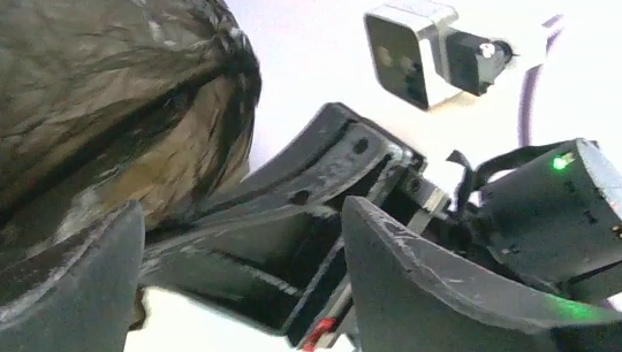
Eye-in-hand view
Q: distance from point (617,97) to point (306,288), in centimetres? Leave out the unit.
A: 47.5
Q: Report the depth value at point (381,78). Use centimetres. Leave out the unit.
A: 24.1
Q: Of the two, point (479,322) and point (617,97), which is closest to the camera?
A: point (479,322)
Q: Depth estimate for point (306,288), please. Use centimetres. Leave out the unit.
A: 21.9
Q: Need depth of point (611,111) from the camera. Use centimetres. Leave out the unit.
A: 55.3
Q: What is the depth value of point (532,33), in centimetres? Leave out the unit.
A: 21.3
Q: i need the depth for point (465,284)
Use centimetres. Leave out the unit.
A: 8.5
Q: How far is point (611,111) located from point (465,284), in centimetres? Leave out the unit.
A: 55.4
